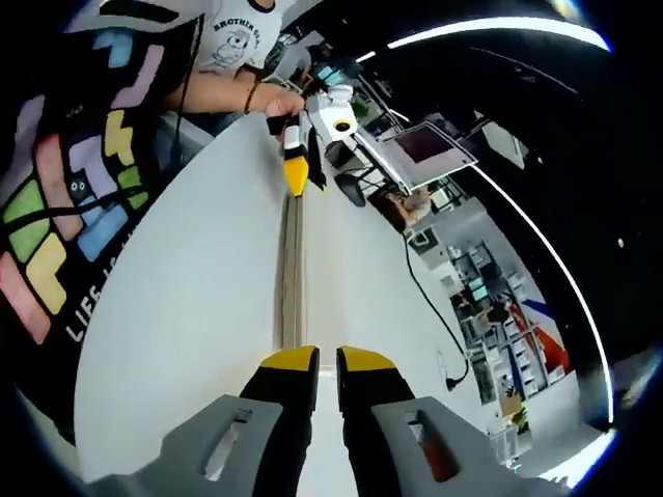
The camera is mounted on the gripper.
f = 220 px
Q: What distance separates the case at pixel (291, 270) from the camera (cm)? Number only.
A: 21
Q: What distance separates the monitor at pixel (420, 145) from the camera (cm)? Number only.
A: 67
Q: What distance separates the table at pixel (187, 311) from the camera (cm)? Number only.
A: 12
